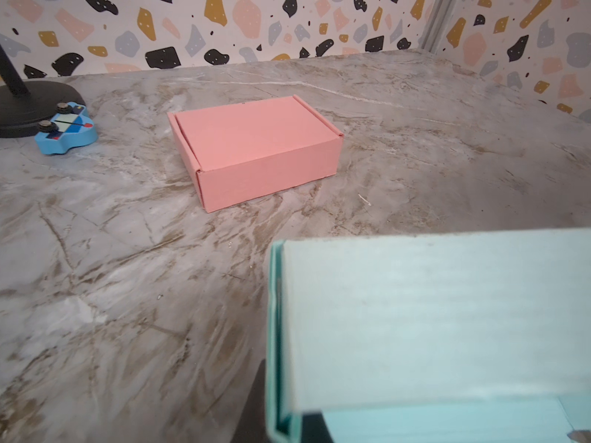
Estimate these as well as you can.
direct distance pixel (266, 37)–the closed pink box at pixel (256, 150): 16.4 in
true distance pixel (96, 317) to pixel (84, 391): 1.6 in
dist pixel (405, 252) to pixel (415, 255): 0.1 in
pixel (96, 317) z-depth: 6.1 in
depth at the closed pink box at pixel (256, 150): 9.0 in
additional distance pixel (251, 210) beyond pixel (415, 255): 6.7 in
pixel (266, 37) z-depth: 20.7 in
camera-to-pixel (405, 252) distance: 2.6 in
